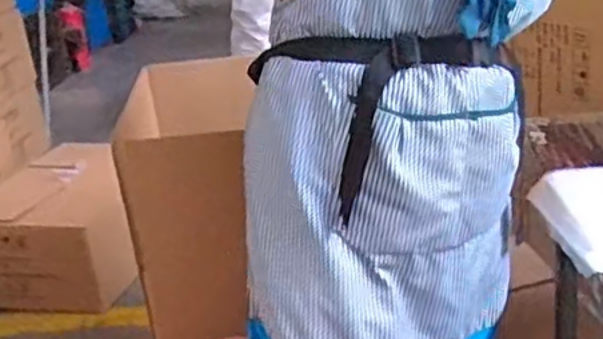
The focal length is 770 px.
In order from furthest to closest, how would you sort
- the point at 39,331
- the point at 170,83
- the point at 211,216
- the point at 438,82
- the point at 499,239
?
the point at 39,331 > the point at 170,83 > the point at 211,216 > the point at 499,239 > the point at 438,82

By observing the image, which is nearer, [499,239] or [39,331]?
[499,239]

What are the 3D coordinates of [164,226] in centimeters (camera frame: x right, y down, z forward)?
(-23.6, 9.8, 140.6)

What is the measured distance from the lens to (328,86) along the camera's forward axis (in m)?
0.88

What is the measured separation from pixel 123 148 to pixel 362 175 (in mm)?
639

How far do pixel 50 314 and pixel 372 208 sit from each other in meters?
1.90

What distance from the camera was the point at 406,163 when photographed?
87.4cm

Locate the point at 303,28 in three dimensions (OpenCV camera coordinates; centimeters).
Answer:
(0.3, -16.6, 91.0)

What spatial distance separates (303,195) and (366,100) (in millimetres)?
135

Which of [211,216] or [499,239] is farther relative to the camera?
[211,216]

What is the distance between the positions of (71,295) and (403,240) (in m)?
1.79

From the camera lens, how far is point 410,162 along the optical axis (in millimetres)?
874

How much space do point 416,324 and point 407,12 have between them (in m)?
0.39

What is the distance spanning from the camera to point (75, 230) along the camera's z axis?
2423 millimetres

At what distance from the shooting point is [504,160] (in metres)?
0.94

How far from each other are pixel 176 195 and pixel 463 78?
67.4 cm

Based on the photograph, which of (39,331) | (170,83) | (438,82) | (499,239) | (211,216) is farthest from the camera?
(39,331)

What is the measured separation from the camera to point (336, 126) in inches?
34.98

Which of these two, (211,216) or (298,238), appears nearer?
(298,238)

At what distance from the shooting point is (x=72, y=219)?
2.43 m

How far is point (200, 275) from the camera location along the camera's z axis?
4.651ft

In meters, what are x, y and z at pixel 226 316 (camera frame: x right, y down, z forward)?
(-0.130, 0.261, 1.423)

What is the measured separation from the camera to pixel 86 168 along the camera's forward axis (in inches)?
109.44
